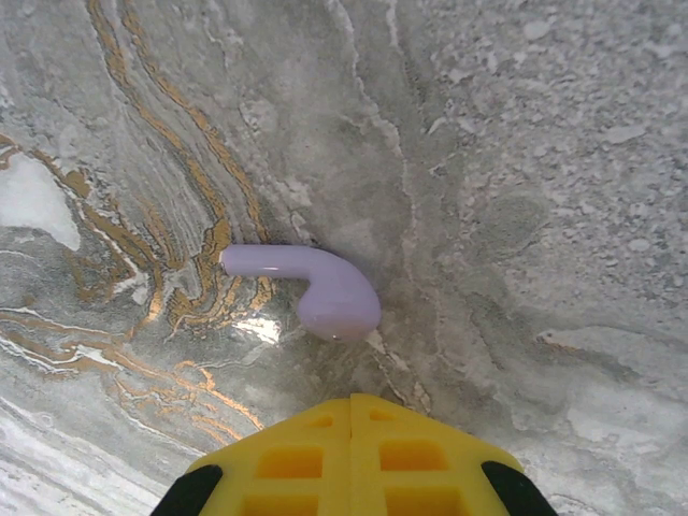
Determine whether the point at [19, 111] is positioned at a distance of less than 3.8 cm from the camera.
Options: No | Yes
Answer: No
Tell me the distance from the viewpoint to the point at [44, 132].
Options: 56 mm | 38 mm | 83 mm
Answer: 83 mm
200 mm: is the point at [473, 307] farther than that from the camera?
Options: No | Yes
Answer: No
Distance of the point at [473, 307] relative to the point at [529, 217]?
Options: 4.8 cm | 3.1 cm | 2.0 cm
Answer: 2.0 cm
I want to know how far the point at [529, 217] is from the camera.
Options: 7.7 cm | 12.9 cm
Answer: 7.7 cm
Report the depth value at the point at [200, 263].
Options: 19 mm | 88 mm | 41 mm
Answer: 88 mm
